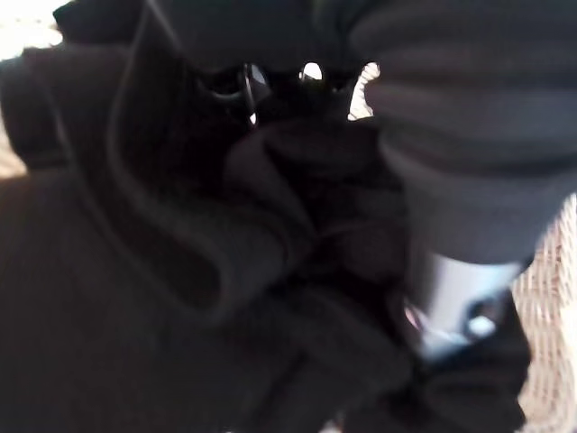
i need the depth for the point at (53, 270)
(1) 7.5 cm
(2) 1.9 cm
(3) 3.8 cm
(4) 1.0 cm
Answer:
(1)
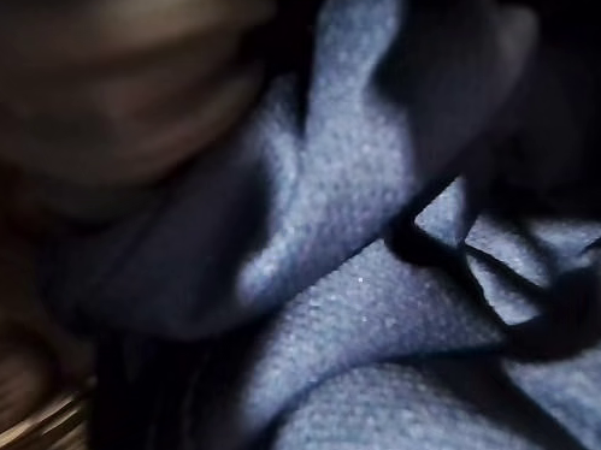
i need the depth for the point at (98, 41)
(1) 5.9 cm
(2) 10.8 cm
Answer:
(1)
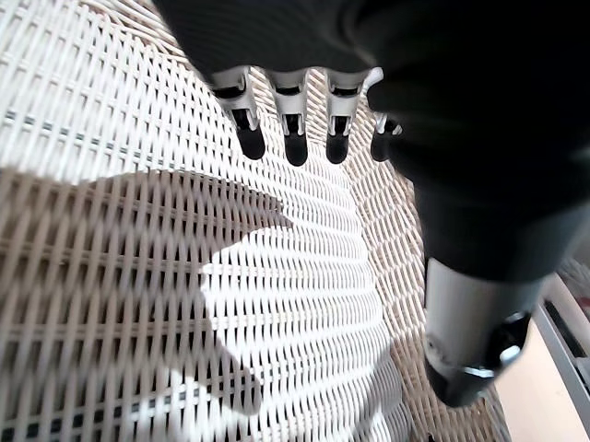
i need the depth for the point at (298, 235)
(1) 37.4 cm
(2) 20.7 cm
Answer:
(2)
